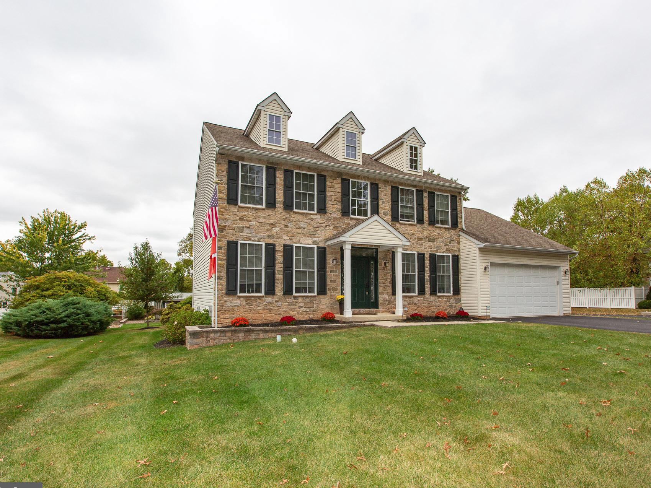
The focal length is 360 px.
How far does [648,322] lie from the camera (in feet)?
38.6

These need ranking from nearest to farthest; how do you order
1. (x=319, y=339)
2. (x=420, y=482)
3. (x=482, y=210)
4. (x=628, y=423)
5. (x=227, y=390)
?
(x=420, y=482)
(x=628, y=423)
(x=227, y=390)
(x=319, y=339)
(x=482, y=210)

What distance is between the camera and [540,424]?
13.0 ft

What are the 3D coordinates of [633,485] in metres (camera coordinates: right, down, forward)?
(2.50, 1.96, 2.75)

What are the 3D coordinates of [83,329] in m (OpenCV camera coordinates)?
(-10.10, 3.57, 15.89)

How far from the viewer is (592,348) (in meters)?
7.20

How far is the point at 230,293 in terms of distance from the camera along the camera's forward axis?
11891 millimetres

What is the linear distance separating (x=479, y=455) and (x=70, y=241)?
31850 mm

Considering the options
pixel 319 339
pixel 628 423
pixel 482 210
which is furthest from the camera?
pixel 482 210

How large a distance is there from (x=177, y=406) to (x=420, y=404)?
11.1 feet

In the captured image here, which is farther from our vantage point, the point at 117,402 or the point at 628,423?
the point at 117,402

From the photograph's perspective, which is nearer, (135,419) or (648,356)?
(135,419)

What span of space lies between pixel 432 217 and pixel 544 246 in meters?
5.61

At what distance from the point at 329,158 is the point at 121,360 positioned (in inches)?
389

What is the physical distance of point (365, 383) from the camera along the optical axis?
5.74 m

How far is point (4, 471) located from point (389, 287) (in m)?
12.2

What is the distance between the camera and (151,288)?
18.5m

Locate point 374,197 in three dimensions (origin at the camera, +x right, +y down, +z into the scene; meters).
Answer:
(2.03, -1.91, 14.74)

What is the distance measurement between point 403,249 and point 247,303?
666 cm

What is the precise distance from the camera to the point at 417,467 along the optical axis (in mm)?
3270

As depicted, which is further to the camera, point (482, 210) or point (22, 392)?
point (482, 210)

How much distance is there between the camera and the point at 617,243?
21.2 m

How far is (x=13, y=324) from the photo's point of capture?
47.6 feet
